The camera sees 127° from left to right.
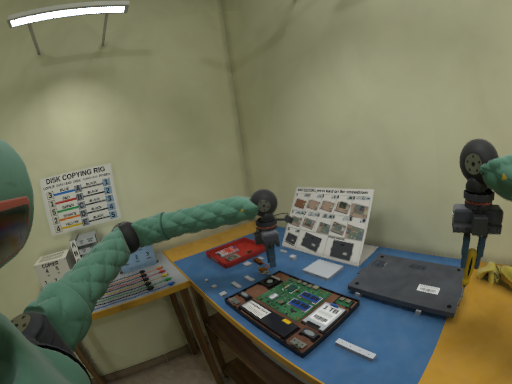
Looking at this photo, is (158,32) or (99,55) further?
(158,32)

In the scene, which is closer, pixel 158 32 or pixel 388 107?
pixel 388 107

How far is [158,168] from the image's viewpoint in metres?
1.224

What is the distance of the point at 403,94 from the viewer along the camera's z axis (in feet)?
2.234

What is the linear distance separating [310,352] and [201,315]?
720 millimetres

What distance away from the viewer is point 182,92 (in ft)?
4.195

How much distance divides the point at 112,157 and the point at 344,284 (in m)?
1.225

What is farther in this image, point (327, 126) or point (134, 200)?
point (134, 200)

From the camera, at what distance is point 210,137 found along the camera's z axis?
1.413m

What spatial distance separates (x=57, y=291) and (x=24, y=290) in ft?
3.352

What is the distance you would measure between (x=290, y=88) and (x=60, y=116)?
1.235 m

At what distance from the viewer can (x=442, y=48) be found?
500mm

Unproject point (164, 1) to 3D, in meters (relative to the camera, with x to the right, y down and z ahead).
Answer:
(-0.626, -1.304, 1.115)

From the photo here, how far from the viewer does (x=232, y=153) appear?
4.973 feet

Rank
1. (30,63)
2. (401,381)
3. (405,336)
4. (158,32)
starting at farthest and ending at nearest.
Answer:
(158,32) > (30,63) > (405,336) > (401,381)

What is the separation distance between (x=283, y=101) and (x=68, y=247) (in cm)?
140.1

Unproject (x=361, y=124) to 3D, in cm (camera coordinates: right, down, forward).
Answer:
(43.5, -27.8, 85.9)

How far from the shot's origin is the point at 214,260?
102.1 centimetres

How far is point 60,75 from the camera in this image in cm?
81.9

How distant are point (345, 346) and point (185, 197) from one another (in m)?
1.151

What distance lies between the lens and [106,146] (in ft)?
3.398

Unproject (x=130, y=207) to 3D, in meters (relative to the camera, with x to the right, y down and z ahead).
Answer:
(-0.685, 0.085, 1.133)

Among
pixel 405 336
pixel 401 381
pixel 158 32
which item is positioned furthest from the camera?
pixel 158 32
